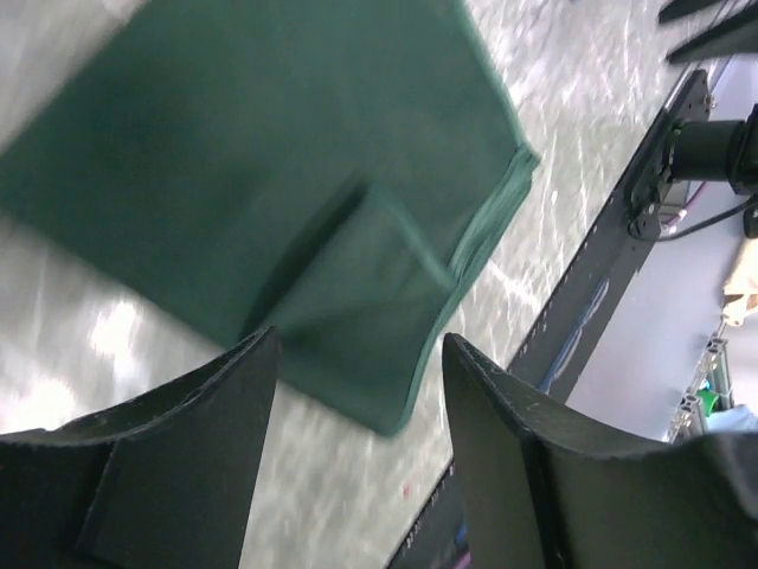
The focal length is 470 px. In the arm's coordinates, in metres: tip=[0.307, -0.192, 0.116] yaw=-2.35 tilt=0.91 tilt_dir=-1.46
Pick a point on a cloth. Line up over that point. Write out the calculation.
Cloth: at (309, 168)
Going straight down, the gripper lands at: (235, 287)
Offset right in the image ~ 0.043 m
Offset up in the image ~ 0.058 m
Image right, in the arm's axes = (cos(yaw), sin(yaw)) = (cos(-2.35), sin(-2.35)) = (-0.703, -0.711)
Image up, in the arm's axes = (-sin(yaw), cos(yaw)) = (0.711, -0.703)
Move = offset right * image right + offset up * image up = 0.043 * (-0.703, -0.711) + 0.058 * (0.711, -0.703) = (0.011, -0.071) m
Target = tip + move = (0.307, -0.192) + (0.011, -0.071) = (0.318, -0.263) m
Distance to move = sqrt(0.011**2 + (-0.071)**2) = 0.072 m
Lined up before moving (within 0.02 m)? 0.072 >= 0.02, so no
